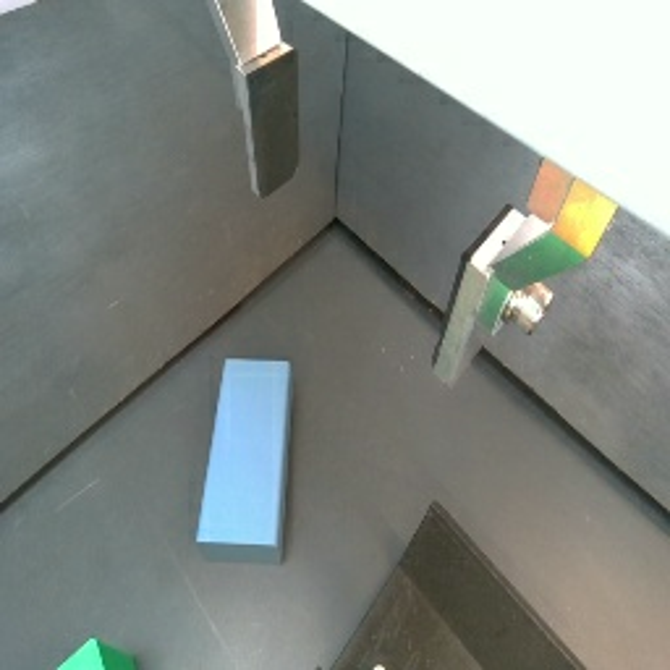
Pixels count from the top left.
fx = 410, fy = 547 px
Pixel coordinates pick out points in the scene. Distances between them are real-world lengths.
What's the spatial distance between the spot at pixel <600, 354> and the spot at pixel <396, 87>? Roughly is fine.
About 0.24 m
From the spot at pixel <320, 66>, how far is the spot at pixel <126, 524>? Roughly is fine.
About 0.34 m
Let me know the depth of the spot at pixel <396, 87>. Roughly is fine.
About 0.38 m
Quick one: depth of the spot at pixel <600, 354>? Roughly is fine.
About 0.29 m
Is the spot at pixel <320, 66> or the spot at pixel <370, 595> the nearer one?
The spot at pixel <370, 595>
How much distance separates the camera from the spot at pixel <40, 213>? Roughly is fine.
About 0.28 m
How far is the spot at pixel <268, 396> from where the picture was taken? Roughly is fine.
About 0.29 m
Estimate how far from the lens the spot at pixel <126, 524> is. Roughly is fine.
About 0.28 m
